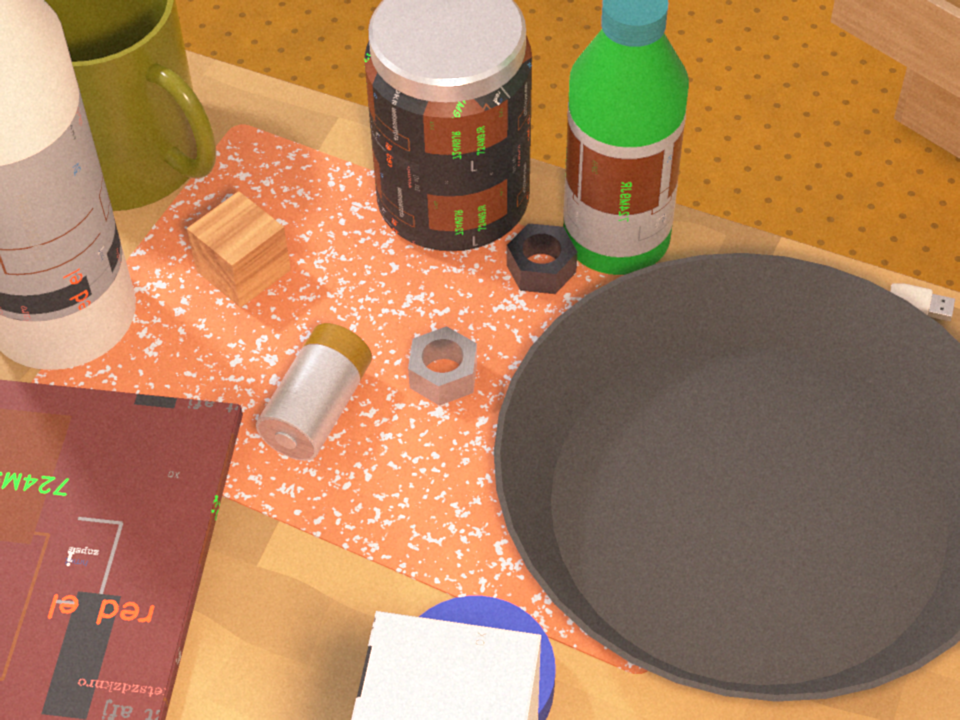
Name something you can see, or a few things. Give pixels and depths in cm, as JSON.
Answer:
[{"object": "USB stick", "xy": [926, 300], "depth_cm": 89.1}, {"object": "nut", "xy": [545, 245], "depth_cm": 91.6}]

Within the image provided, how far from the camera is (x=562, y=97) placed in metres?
2.305

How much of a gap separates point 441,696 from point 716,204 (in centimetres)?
168.9

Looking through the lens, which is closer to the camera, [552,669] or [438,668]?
[438,668]

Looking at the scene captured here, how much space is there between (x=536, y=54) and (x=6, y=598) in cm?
166.8

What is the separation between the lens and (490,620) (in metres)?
0.776

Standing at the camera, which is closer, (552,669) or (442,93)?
(552,669)

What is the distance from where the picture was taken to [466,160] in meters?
0.861

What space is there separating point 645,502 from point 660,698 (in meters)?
0.098

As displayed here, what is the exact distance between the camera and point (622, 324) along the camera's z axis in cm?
86.1

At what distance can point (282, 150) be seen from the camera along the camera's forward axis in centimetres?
96.8

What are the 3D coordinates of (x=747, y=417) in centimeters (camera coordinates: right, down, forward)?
(13.1, 2.8, 85.5)

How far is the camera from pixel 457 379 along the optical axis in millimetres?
855

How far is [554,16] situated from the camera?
2.396 meters

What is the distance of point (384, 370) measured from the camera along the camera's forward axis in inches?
34.61

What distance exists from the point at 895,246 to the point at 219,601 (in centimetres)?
150.5

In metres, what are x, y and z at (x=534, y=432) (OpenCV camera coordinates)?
(0.026, 0.034, 0.827)

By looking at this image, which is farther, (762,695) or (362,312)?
(362,312)
